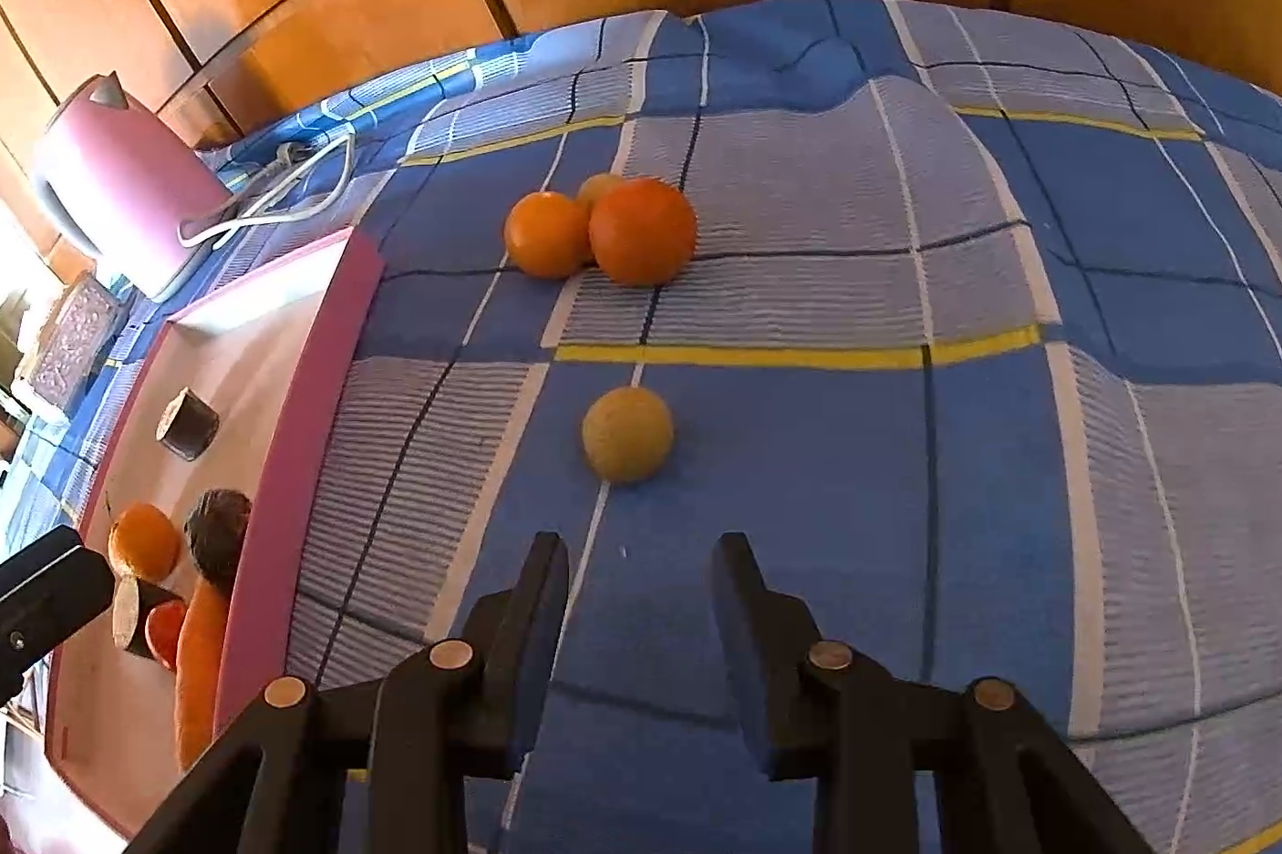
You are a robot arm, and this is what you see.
Going straight to the small yellow fruit @ (628,426) from the carrot @ (202,636), does the wrist move toward the image's right or left side?
Right
Is the strip of image to the left of the carrot @ (202,636) wider than the strip to its right?
No
